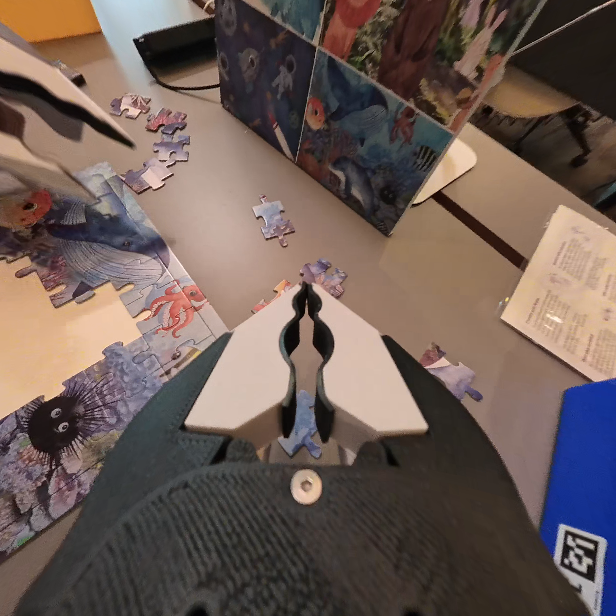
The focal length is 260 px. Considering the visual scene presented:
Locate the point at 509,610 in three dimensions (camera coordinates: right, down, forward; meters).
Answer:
(0.029, 0.043, 0.037)

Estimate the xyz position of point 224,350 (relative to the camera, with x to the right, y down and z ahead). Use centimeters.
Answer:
(-2.8, 1.4, 8.7)

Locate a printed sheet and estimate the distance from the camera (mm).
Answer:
[566,293], 284 mm

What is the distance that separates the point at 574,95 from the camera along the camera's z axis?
175 millimetres

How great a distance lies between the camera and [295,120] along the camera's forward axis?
0.293m

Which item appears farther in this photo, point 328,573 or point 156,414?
point 156,414

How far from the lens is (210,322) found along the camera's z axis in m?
0.234

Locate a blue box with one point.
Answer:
(583,466)

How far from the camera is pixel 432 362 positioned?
240 mm

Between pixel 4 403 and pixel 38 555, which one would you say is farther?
pixel 4 403

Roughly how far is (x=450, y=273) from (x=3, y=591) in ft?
1.370

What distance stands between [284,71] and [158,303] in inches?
10.61

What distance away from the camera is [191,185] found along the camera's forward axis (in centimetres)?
29.8

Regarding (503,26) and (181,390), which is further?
(503,26)

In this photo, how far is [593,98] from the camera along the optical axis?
0.560 feet

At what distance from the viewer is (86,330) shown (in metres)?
0.220

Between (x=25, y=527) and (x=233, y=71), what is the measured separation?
462 millimetres

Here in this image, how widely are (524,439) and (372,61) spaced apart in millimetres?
341

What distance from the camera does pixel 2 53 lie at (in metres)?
0.179
